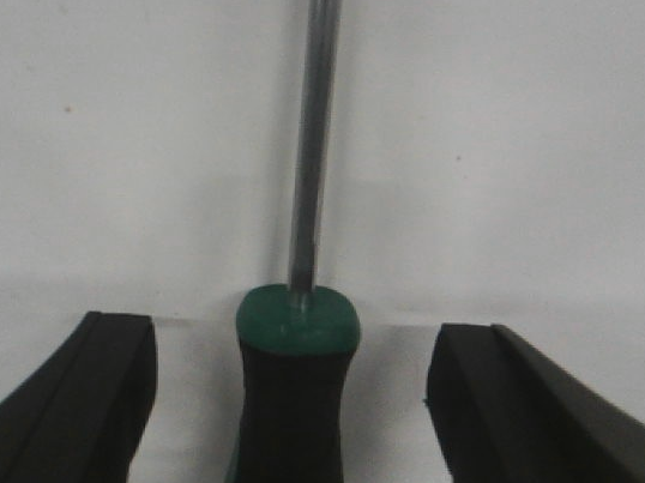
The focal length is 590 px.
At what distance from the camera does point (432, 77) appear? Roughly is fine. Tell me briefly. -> 13 cm, roughly.
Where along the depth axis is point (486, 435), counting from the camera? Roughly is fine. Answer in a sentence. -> It's about 9 cm away.
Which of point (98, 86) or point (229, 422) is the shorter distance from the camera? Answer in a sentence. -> That would be point (98, 86).
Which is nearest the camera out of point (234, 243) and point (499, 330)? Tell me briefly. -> Point (499, 330).
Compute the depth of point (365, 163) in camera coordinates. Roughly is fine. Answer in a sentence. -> Point (365, 163) sits about 14 cm away.
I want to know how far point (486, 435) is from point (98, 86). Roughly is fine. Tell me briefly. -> Somewhere around 10 cm.
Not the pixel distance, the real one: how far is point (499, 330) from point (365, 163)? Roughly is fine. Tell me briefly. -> Close to 5 cm.
